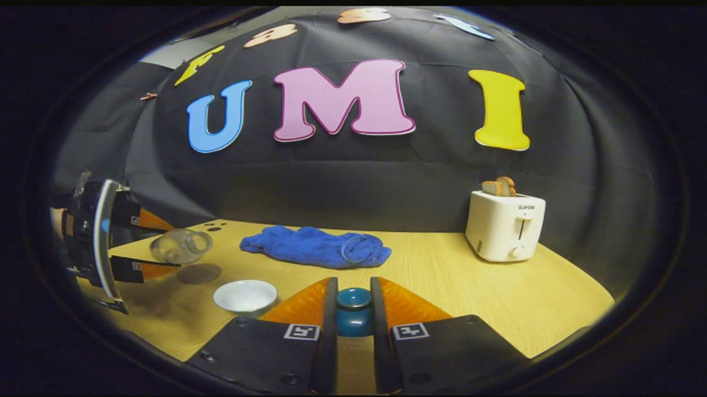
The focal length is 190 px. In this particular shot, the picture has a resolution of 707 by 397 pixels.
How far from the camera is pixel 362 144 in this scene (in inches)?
18.16

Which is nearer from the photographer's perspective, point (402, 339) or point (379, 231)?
point (402, 339)

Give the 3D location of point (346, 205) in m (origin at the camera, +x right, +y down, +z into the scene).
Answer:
(-0.018, 0.020, 0.529)

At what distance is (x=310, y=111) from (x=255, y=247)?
40.5cm

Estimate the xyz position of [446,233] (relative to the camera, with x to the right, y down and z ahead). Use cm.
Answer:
(26.6, 10.8, 49.2)

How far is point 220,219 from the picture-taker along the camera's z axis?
66.6 cm

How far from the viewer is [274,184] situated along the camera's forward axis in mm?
544

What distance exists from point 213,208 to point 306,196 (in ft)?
1.577

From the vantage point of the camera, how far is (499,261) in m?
0.283

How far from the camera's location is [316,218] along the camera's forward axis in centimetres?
56.1

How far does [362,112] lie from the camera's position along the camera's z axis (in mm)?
430

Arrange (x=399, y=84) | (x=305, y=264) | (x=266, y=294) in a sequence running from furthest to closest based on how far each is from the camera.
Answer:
(x=399, y=84) → (x=305, y=264) → (x=266, y=294)

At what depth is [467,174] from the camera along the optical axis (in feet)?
1.441

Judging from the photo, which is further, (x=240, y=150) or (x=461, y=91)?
(x=240, y=150)

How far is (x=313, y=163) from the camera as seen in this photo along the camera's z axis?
50.0cm

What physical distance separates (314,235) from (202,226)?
511mm

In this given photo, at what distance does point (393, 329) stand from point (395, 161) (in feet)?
1.457

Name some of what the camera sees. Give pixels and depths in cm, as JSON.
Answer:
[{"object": "blue teacup lid", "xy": [353, 312], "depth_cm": 9.7}, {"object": "wooden table", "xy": [453, 284], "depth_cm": 24.5}, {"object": "open white teacup", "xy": [244, 296], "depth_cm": 19.2}, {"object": "round brown coaster", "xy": [199, 273], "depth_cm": 24.3}]
